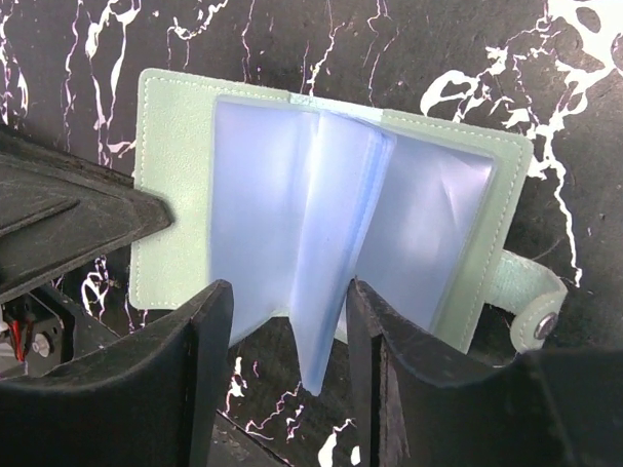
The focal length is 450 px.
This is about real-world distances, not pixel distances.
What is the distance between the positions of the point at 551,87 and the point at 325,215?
88mm

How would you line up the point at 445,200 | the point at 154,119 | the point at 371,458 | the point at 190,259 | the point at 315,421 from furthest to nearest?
the point at 315,421
the point at 190,259
the point at 154,119
the point at 445,200
the point at 371,458

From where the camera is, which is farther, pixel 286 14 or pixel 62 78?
pixel 62 78

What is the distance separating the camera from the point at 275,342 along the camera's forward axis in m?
0.23

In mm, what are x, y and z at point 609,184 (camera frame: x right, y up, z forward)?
(99, 16, 147)

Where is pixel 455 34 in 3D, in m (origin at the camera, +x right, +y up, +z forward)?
(0.053, 0.073, 0.163)

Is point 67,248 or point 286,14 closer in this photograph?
point 67,248

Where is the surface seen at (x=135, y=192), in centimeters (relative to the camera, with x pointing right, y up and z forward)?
(-7.0, 1.6, 17.8)

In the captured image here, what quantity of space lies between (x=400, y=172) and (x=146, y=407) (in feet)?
0.36

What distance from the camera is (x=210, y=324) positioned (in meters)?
0.12

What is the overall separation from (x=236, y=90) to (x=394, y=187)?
0.07 m

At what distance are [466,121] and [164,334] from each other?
13.1 cm

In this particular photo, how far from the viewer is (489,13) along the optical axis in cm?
15.6

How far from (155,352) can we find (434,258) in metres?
0.10

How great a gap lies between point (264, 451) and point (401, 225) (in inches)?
6.80

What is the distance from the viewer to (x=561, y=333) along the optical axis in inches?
6.40

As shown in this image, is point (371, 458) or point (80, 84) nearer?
point (371, 458)

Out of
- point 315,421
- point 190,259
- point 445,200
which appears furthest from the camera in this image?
point 315,421

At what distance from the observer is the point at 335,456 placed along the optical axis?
8.96 inches

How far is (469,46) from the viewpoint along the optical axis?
0.16 meters

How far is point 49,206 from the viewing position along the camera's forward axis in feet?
0.55

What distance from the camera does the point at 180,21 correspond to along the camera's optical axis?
0.23 metres

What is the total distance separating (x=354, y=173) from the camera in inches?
5.82
